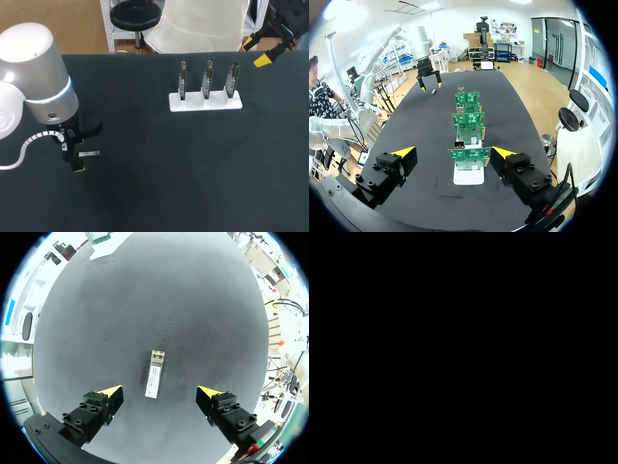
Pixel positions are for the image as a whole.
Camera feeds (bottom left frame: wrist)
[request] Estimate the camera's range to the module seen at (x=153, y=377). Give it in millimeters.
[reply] Its depth is about 110 mm.
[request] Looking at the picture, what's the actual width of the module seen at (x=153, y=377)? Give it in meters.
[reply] I'd put it at 0.013 m.
